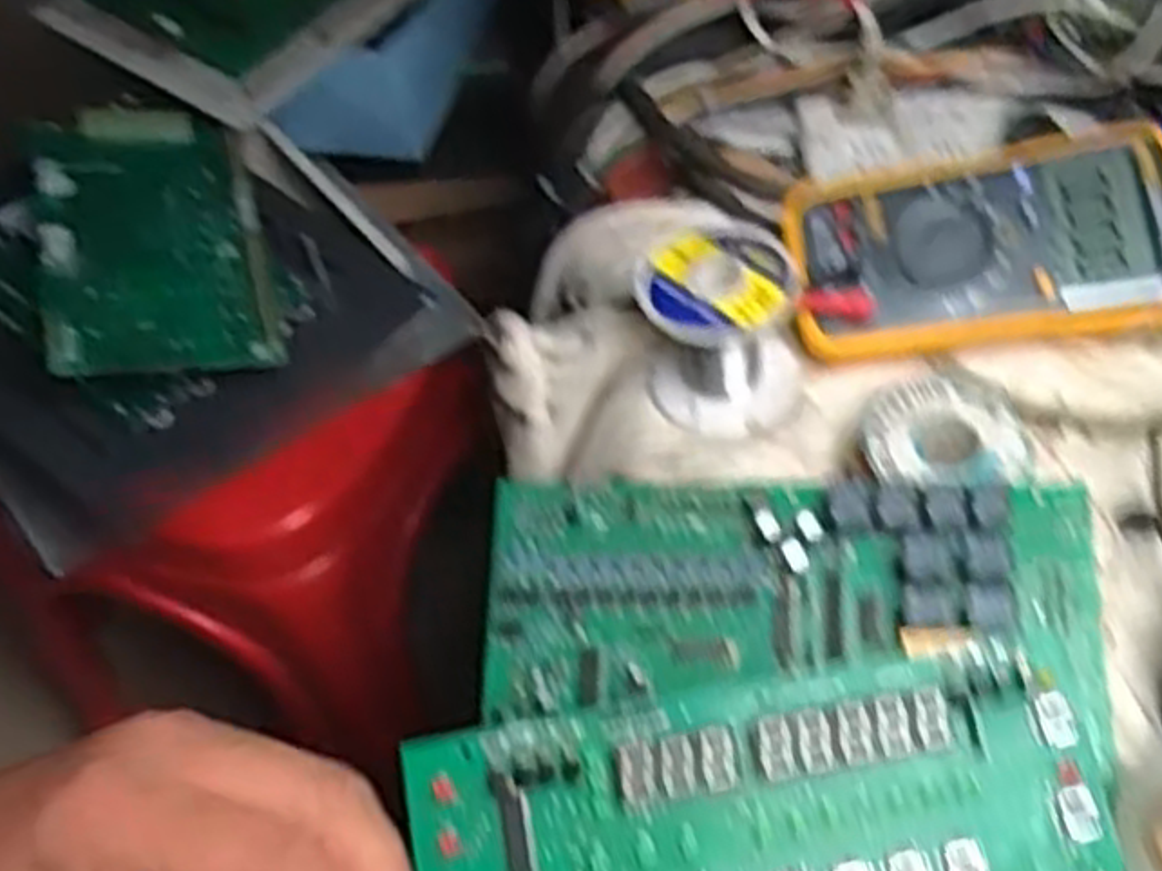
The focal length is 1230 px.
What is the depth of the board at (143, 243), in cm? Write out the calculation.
Endpoints: (158, 109), (158, 377)
Physical size ≈ 15.6 cm
Size in the image = 377 − 109 = 268 px
Distance = focal length × physical size / size in the image = 1230 × 15.6 / 268 = 71.6 cm
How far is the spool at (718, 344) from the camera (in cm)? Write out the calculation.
Endpoints: (726, 221), (725, 440)
Physical size ≈ 9.3 cm
Size in the image = √((726 − 725)² + (440 − 221)²) = 219 px
Distance = focal length × physical size / size in the image = 1230 × 9.3 / 219 = 52.2 cm
